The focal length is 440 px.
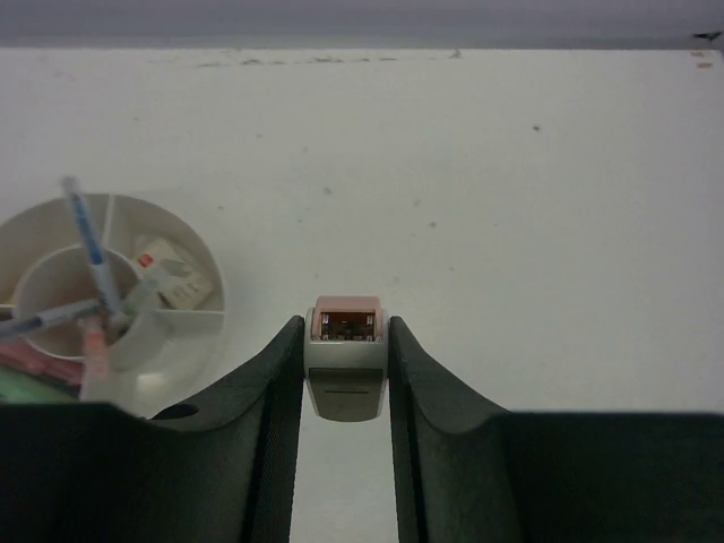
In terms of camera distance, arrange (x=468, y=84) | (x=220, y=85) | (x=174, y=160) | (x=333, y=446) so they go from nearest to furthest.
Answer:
(x=333, y=446) < (x=174, y=160) < (x=220, y=85) < (x=468, y=84)

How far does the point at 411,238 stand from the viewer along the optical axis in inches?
16.80

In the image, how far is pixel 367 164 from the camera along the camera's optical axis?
43.5 cm

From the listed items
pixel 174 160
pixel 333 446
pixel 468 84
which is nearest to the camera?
pixel 333 446

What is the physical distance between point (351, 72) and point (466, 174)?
16.1 cm

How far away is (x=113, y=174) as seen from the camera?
368 millimetres

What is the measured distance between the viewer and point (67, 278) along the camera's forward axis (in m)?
0.24

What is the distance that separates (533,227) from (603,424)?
0.46 meters

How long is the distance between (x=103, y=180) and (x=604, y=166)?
20.72 inches

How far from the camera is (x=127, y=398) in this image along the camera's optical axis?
0.27 m

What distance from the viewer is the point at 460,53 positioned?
0.51 meters

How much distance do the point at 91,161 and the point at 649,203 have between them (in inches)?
23.26

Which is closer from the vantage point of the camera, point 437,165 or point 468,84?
point 437,165

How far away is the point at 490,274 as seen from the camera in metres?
0.44

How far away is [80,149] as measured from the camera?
14.41 inches

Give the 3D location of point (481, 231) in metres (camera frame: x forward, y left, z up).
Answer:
(0.450, -0.114, 0.044)

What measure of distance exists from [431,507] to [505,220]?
0.43 meters

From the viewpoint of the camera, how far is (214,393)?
9.0cm

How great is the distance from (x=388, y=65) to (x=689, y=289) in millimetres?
427

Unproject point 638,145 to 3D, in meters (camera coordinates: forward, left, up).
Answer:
(0.543, -0.335, 0.161)

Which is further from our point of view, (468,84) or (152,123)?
(468,84)

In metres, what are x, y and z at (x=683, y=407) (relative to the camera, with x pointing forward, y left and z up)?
(0.461, -0.333, -0.140)

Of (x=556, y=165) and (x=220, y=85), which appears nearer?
(x=220, y=85)
